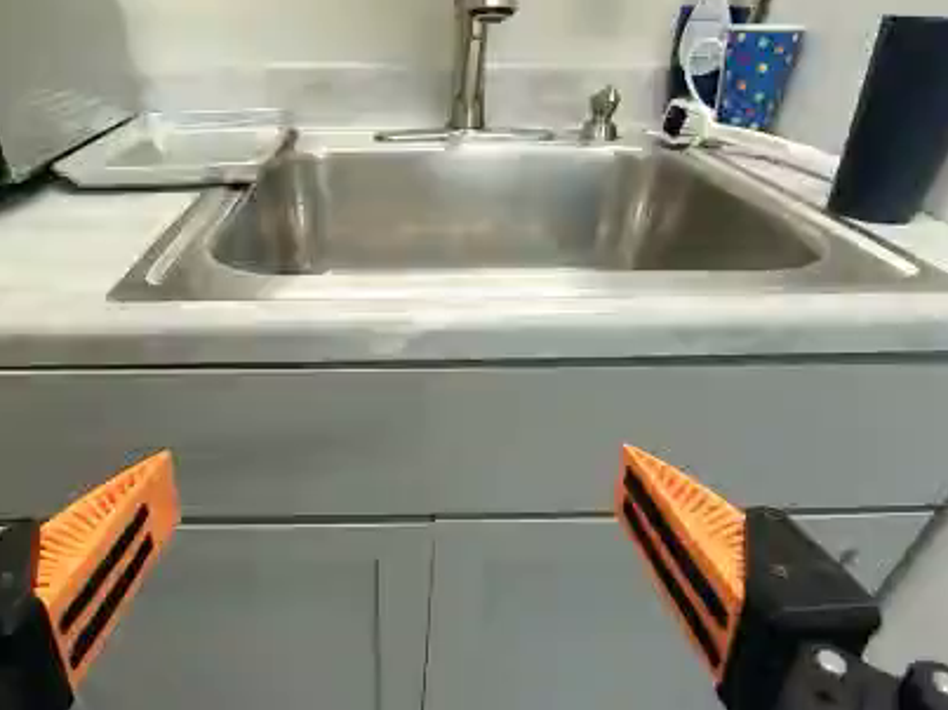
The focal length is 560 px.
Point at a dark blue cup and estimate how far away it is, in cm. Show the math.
Location: (916, 116)
Opposite edges: (886, 221), (946, 18)
Apparent span = √((946 − 886)² + (221 − 18)²) = 212 px
True span ≈ 16.6 cm
Depth = focal length × true span ÷ apparent span = 560 × 16.6 ÷ 212 = 43.8 cm
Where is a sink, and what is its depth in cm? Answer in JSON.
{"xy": [513, 212], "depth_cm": 80.9}
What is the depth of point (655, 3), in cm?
82.3
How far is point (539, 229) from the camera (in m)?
0.818
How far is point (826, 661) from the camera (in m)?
0.104
